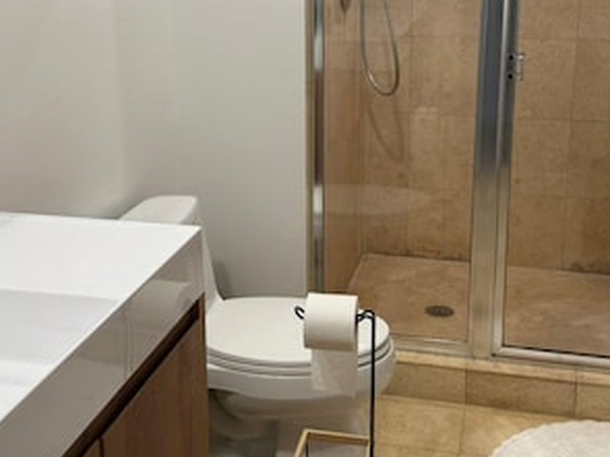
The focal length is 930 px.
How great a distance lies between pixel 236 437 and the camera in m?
2.70

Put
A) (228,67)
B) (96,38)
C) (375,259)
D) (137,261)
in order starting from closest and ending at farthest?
(137,261)
(96,38)
(228,67)
(375,259)

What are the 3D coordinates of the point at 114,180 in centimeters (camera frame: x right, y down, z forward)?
(-52, -13, 254)

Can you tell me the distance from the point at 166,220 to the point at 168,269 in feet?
2.93

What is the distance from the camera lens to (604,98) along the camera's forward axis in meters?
3.08

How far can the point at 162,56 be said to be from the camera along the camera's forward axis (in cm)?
276

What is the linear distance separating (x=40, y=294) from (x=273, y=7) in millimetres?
1556

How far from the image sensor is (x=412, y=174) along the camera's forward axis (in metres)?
3.24

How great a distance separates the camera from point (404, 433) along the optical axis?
2921mm

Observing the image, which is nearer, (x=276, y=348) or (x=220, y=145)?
(x=276, y=348)

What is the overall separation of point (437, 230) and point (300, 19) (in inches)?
36.6

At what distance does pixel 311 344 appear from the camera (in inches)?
84.5

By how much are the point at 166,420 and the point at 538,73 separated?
1.87 metres

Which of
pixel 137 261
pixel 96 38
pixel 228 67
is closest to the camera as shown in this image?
pixel 137 261

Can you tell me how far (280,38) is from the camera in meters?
2.77

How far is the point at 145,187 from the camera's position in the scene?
2.75m

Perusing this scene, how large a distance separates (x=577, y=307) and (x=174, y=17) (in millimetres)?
1680

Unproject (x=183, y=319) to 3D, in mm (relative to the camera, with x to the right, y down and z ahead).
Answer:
(-221, 162, 1709)

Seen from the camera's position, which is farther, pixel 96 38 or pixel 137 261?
pixel 96 38

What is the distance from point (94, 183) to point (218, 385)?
0.61 meters

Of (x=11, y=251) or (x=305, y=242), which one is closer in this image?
(x=11, y=251)

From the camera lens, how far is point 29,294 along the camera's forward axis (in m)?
1.43

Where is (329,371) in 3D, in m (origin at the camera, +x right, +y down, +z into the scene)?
(0.06, 0.33, 2.20)
